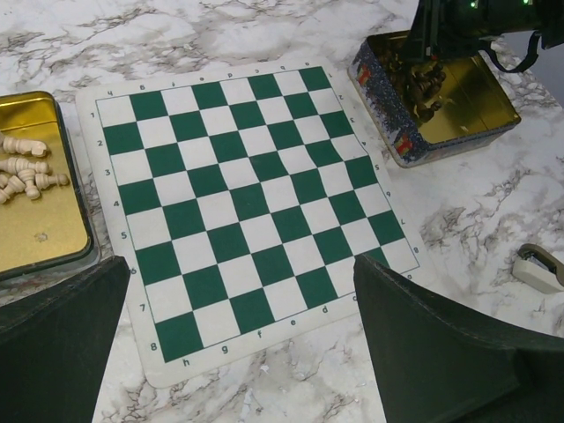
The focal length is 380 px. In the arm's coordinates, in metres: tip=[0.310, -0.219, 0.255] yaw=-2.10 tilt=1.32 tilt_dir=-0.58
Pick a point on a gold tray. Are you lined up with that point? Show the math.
Gold tray: at (19, 237)
Going straight down, the gripper lands at: (198, 341)
Offset right in the picture ≈ -0.175 m
Offset up in the picture ≈ 0.089 m
Picture right, in the arm's axes = (cos(yaw), sin(yaw)) = (cos(-2.10), sin(-2.10)) = (-0.505, -0.863)
Picture up, in the arm's axes = (-sin(yaw), cos(yaw)) = (0.863, -0.505)
Move = offset right · picture right + offset up · picture up = -0.175 · (-0.505, -0.863) + 0.089 · (0.863, -0.505) = (0.165, 0.106) m
New position = tip + move = (0.310, -0.219) + (0.165, 0.106) = (0.475, -0.113) m
Length of the move = √(0.165² + 0.106²) = 0.196 m
Lined up (within 0.02 m)? 0.196 ≥ 0.02, so no
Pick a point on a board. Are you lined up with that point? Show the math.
Board: at (245, 189)
Going straight down, the gripper lands at: (198, 341)
Offset right in the picture ≈ 0.042 m
Offset up in the picture ≈ 0.162 m
Picture right, in the arm's axes = (cos(yaw), sin(yaw)) = (cos(-2.10), sin(-2.10)) = (-0.505, -0.863)
Picture up, in the arm's axes = (-sin(yaw), cos(yaw)) = (0.863, -0.505)
Move = offset right · picture right + offset up · picture up = 0.042 · (-0.505, -0.863) + 0.162 · (0.863, -0.505) = (0.119, -0.118) m
New position = tip + move = (0.310, -0.219) + (0.119, -0.118) = (0.429, -0.337) m
Length of the move = √(0.119² + (-0.118)²) = 0.168 m
Lined up (within 0.02 m)? 0.168 ≥ 0.02, so no
